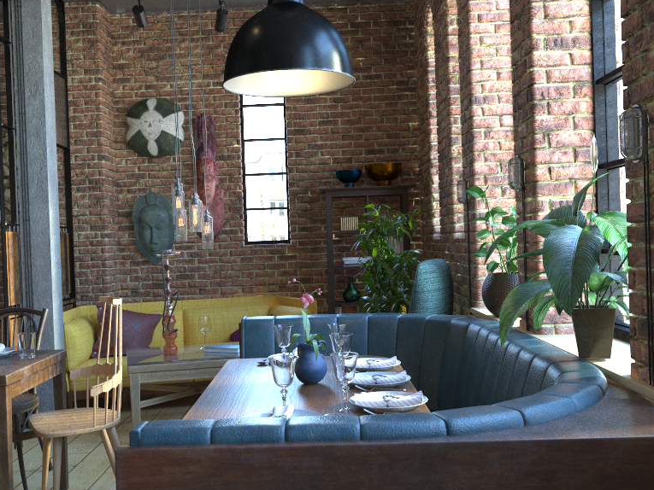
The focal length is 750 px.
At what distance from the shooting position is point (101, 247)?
6.29 m

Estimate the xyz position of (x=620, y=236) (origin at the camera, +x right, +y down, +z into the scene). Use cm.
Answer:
(105, -3, 275)

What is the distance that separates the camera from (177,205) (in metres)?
4.97

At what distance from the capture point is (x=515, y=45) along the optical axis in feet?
11.0

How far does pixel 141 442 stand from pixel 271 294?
16.3 feet

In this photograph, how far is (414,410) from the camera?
2529 mm

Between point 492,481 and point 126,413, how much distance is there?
4.34 meters

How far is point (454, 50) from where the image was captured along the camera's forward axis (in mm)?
5048

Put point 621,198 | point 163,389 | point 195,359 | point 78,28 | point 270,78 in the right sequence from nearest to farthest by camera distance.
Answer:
point 621,198, point 270,78, point 195,359, point 163,389, point 78,28

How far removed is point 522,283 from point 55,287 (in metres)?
3.70

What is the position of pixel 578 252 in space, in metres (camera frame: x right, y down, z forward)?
(0.75, 0.02, 2.28)

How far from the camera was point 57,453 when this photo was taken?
3.30 metres

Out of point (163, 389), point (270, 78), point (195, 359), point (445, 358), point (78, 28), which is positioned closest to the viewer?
point (270, 78)

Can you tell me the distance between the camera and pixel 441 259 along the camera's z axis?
4696 mm

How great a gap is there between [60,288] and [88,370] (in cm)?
172

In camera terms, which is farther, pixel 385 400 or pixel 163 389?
pixel 163 389

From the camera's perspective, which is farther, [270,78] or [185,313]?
[185,313]

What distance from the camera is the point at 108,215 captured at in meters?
6.35

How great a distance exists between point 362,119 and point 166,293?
2.59 meters

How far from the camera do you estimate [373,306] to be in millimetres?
5347

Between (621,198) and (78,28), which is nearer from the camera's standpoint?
(621,198)

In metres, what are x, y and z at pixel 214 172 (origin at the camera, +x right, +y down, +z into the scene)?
(-0.99, -0.63, 6.58)

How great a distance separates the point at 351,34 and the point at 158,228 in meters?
2.40
